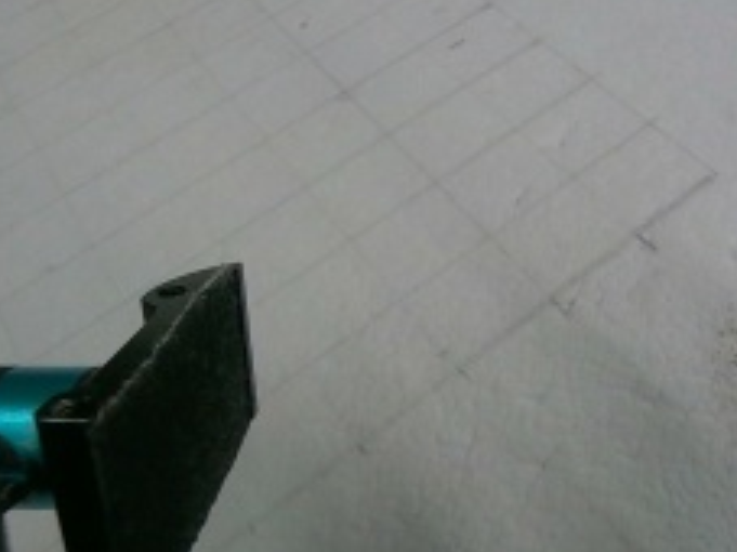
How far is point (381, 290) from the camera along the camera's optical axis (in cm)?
15.0

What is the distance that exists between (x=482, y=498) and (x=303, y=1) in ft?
0.48

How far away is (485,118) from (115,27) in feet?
0.38

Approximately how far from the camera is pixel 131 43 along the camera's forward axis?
0.683 ft

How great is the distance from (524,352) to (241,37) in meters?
0.12

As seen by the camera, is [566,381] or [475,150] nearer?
[566,381]

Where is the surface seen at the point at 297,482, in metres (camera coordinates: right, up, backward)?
(-0.013, -0.038, -0.132)

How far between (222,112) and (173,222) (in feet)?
0.11

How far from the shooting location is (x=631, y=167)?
0.15m

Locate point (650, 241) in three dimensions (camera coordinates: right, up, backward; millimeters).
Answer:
(59, 7, -143)

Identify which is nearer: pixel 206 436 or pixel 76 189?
pixel 206 436

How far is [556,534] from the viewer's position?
0.12m

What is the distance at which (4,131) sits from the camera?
19.8 cm

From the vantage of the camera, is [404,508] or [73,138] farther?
[73,138]

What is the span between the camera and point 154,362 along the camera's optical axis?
7.6 centimetres

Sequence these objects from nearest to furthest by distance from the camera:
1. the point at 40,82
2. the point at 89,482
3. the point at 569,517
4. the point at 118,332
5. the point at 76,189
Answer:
1. the point at 89,482
2. the point at 569,517
3. the point at 118,332
4. the point at 76,189
5. the point at 40,82

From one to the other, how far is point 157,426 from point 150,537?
0.01 m

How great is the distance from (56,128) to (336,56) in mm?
76

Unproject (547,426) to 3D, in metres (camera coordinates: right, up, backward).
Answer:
(0.033, -0.028, -0.127)

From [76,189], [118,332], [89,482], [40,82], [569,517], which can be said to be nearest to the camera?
[89,482]

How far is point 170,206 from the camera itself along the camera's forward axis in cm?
17.3

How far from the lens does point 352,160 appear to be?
6.68 inches

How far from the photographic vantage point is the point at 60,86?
20.4cm
